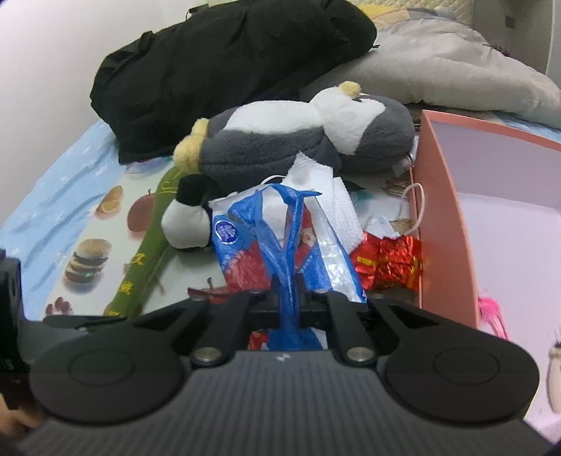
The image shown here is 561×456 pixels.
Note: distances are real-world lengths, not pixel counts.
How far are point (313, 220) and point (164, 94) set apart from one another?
434 mm

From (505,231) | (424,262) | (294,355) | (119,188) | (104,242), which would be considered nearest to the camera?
(294,355)

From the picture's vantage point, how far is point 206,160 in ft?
0.931

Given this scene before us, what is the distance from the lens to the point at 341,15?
35.6 cm

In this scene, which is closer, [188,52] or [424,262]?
[424,262]

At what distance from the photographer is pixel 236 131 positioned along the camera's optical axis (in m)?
0.289

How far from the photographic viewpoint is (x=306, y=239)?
15.1 cm

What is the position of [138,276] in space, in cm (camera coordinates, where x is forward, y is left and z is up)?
(25.2, 16.3, -6.6)

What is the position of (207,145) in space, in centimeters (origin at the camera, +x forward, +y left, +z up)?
(28.7, 9.0, 8.4)

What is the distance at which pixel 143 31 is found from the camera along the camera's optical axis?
51.98 inches

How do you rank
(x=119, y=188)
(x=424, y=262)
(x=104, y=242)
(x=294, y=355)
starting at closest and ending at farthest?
(x=294, y=355), (x=424, y=262), (x=104, y=242), (x=119, y=188)

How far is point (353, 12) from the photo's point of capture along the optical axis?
363 millimetres

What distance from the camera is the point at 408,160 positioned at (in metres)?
0.329

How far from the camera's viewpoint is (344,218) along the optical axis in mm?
252

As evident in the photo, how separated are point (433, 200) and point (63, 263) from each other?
52.1cm

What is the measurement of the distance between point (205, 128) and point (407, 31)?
1.016 meters

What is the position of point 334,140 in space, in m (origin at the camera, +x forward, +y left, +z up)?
(0.305, -0.060, 0.094)

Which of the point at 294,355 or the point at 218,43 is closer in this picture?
the point at 294,355

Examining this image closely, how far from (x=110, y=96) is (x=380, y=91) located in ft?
1.858

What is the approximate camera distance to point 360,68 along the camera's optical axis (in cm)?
41.4

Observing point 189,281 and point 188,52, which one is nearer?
point 189,281

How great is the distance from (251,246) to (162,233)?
7.17 inches

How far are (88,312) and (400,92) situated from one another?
0.641 metres
